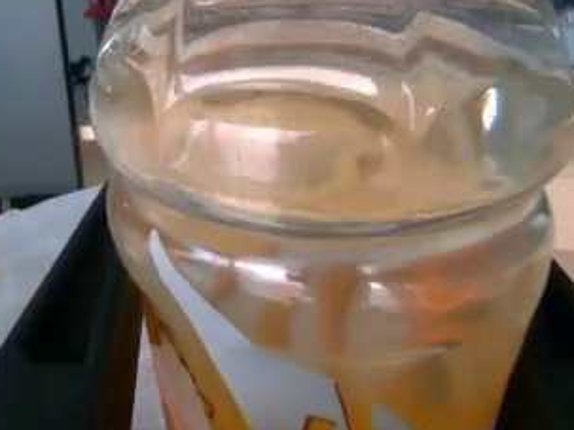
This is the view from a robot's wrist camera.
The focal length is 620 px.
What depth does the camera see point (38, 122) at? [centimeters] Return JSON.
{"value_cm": 76.6}
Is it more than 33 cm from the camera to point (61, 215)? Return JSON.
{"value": true}
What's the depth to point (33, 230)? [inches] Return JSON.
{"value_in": 17.1}
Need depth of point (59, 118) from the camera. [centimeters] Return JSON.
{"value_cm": 75.9}
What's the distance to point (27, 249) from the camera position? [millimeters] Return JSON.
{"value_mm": 430}
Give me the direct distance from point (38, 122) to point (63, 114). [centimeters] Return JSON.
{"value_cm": 3.8}
